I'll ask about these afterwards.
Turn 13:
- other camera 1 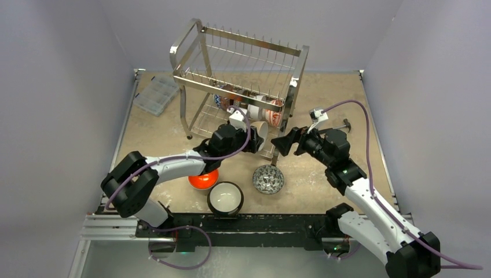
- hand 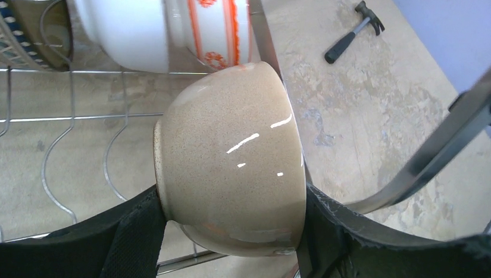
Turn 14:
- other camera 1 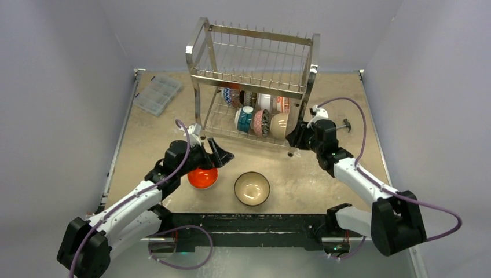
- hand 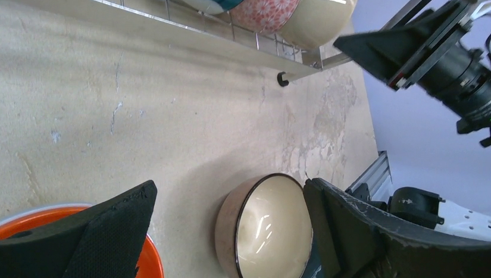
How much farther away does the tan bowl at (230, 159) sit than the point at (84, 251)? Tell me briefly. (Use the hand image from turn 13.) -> 3.8 cm more distance.
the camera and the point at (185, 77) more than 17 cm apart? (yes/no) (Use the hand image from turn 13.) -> yes
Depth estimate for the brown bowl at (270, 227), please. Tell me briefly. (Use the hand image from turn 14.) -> Approximately 32.3 cm.
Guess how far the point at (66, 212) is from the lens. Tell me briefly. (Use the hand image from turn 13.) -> That's 21.1 cm.
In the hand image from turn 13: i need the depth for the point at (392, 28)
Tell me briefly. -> Roughly 47.7 cm.
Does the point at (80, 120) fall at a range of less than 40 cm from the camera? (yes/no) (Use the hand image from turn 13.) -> yes
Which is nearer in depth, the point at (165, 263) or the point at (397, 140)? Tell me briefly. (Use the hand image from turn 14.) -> The point at (165, 263) is closer.
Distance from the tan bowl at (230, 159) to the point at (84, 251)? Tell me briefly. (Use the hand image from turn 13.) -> That's roughly 5.5 cm.
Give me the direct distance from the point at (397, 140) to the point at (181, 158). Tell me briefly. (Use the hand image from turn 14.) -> Roughly 64.3 cm.
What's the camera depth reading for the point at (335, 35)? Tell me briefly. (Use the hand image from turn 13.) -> It's 41.0 cm away.
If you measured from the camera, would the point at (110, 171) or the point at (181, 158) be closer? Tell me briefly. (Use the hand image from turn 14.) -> The point at (110, 171) is closer.
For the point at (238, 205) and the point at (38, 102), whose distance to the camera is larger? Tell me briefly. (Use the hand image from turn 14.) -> It would be the point at (238, 205).
